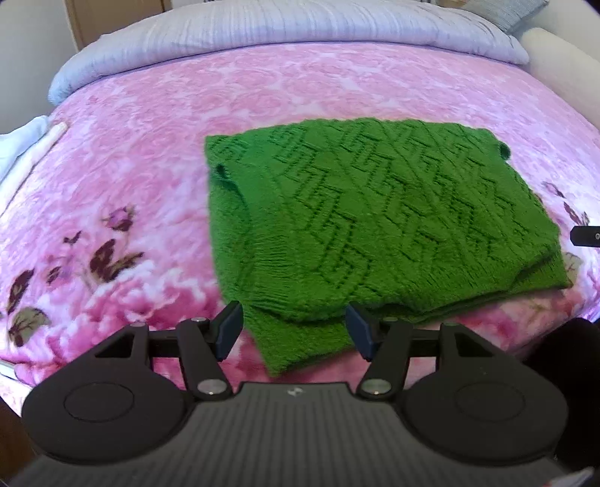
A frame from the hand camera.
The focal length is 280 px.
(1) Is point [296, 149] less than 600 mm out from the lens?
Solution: yes
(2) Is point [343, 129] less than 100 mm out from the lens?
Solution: no
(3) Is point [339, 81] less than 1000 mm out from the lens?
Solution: yes
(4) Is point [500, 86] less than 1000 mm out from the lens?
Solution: yes
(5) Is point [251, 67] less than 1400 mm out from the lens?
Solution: yes
